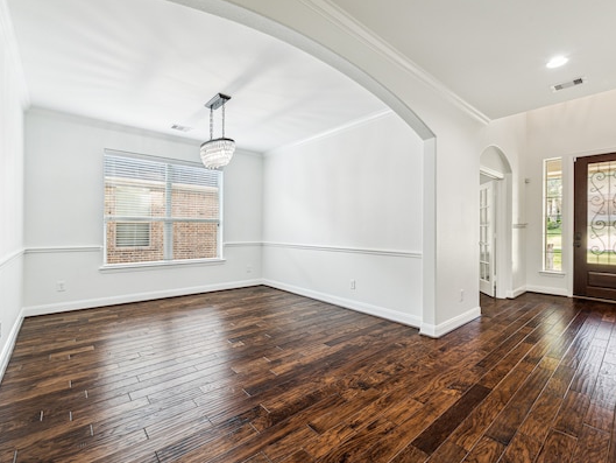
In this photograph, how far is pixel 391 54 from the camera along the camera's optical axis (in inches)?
98.2

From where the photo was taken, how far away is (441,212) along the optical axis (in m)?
3.23

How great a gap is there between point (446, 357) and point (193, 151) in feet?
16.5

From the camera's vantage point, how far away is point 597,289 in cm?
447

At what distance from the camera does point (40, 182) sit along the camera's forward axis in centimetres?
431

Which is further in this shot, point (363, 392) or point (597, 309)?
point (597, 309)

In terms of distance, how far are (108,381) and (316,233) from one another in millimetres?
3245

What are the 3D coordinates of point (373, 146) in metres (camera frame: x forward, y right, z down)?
(4.05, 0.90, -1.15)

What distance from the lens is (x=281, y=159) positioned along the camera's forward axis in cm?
581

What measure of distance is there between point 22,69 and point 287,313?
12.5ft

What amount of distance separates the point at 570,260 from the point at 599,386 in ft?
11.5

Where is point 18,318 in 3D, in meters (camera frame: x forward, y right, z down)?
(3.77, -3.30, 1.00)

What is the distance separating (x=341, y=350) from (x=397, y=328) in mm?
919

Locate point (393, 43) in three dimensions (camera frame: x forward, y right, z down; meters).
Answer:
(2.41, 0.70, -1.52)

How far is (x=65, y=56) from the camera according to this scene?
9.49 ft

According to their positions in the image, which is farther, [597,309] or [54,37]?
[597,309]

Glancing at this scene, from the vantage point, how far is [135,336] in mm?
3429

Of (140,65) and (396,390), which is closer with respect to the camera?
(396,390)

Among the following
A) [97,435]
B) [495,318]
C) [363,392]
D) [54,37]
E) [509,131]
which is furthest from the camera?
[509,131]

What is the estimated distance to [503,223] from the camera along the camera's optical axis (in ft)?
15.7

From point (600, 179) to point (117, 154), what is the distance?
297 inches

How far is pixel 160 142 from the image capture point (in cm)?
520

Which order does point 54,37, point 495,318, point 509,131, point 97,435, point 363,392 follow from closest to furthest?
point 97,435 < point 363,392 < point 54,37 < point 495,318 < point 509,131
